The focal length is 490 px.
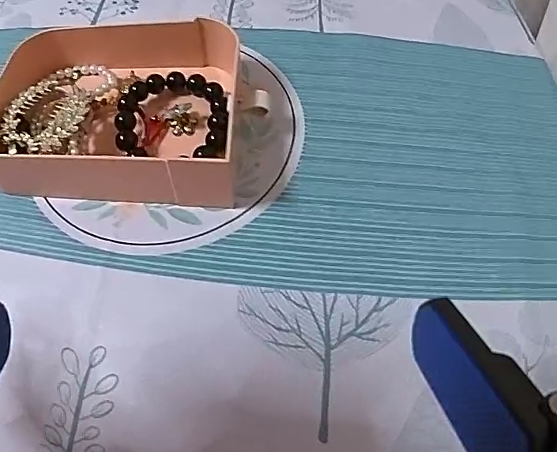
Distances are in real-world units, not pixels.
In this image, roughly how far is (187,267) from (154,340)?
49 millimetres

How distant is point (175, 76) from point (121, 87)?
0.152 ft

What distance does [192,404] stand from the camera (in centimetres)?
24.3

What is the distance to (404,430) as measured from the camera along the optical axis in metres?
0.239

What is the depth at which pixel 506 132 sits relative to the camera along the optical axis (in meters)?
0.341

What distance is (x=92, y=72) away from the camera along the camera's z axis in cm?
35.6

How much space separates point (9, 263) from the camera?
27.7 centimetres

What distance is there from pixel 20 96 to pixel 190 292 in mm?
190

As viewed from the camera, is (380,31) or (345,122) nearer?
(345,122)

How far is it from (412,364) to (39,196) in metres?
0.260

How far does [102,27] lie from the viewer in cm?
32.3

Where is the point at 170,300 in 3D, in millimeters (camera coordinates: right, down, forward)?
(-61, 44, 272)

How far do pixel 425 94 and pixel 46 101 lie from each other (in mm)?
285

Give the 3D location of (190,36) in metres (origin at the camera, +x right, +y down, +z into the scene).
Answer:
(-0.064, -0.141, 0.336)

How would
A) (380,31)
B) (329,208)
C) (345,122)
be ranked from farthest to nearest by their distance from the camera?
(380,31) → (345,122) → (329,208)

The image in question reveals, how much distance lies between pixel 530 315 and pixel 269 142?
210 millimetres

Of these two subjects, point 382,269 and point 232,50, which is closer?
point 382,269

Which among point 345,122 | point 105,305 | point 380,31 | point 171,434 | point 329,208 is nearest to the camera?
point 171,434

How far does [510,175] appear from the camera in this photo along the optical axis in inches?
12.62

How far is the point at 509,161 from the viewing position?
32.7 cm

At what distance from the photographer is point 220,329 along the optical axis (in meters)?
0.265

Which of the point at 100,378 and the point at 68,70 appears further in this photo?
the point at 68,70

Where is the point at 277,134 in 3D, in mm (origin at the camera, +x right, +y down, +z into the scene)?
(0, -63, 333)
